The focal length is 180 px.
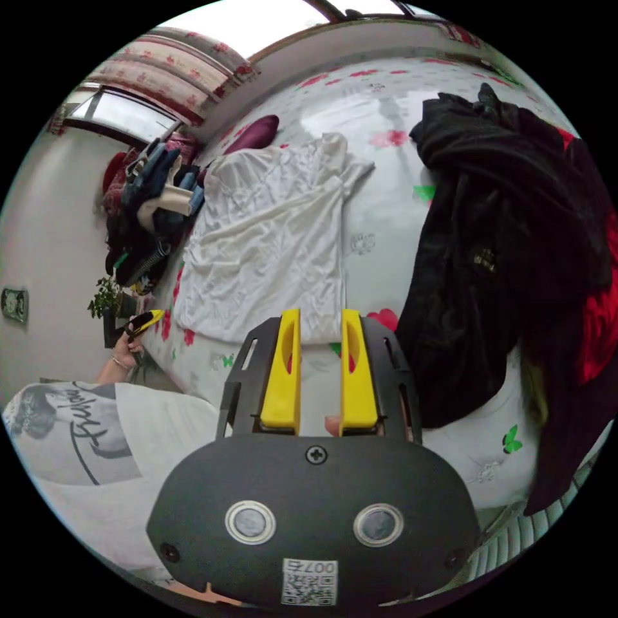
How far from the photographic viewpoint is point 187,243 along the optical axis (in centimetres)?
69.9

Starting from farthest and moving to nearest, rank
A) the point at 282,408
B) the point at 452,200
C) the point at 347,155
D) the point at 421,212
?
the point at 347,155, the point at 421,212, the point at 452,200, the point at 282,408

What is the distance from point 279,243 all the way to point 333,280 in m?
0.157

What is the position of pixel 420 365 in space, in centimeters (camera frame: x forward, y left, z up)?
(15.2, -10.5, -4.8)

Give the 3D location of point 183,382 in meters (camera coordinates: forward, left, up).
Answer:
(0.512, 0.438, -0.226)

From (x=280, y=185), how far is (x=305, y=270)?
28.4cm

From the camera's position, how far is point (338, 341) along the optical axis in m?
0.270

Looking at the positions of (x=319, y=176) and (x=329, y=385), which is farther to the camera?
(x=319, y=176)

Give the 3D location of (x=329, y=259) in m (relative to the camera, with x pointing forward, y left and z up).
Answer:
(0.299, -0.033, 0.096)

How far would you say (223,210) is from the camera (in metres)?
0.544

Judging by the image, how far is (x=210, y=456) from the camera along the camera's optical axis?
4.2cm

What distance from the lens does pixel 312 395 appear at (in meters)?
0.276

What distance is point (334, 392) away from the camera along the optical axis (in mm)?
260

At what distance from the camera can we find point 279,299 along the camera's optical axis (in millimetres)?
336

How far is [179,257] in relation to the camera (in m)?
0.735

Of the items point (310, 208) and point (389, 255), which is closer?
point (389, 255)

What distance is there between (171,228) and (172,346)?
0.618 meters

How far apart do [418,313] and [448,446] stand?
190 mm

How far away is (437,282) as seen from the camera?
6.66 inches

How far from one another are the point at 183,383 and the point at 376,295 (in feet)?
2.130

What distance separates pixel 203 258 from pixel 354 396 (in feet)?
2.124

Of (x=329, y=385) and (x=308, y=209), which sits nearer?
(x=329, y=385)

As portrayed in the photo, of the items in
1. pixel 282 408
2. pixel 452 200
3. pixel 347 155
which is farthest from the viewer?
pixel 347 155
